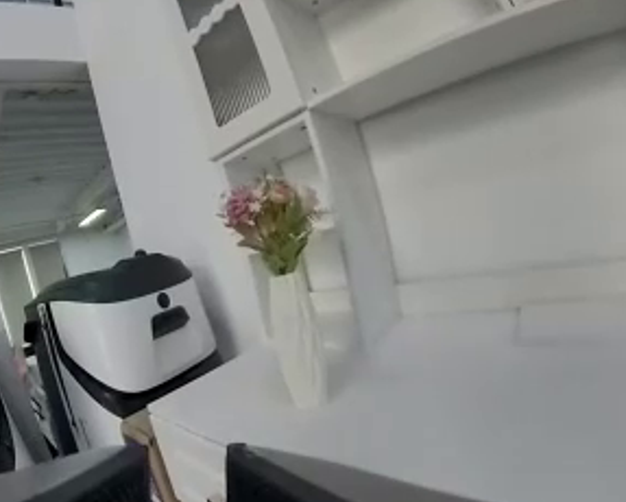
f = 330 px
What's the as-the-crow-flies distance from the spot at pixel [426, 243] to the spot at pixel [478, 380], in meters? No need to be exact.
Roughly 0.40 meters.
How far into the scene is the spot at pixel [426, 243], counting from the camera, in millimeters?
Approximately 831 millimeters.
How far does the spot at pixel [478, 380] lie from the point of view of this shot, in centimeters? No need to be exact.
Depth: 48 centimeters.
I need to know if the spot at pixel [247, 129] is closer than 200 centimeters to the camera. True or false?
True
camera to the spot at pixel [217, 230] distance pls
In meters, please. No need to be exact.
Depth: 1.20 meters.
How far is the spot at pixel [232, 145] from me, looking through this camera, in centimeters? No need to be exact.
The spot at pixel [232, 145] sits about 77 centimeters away.
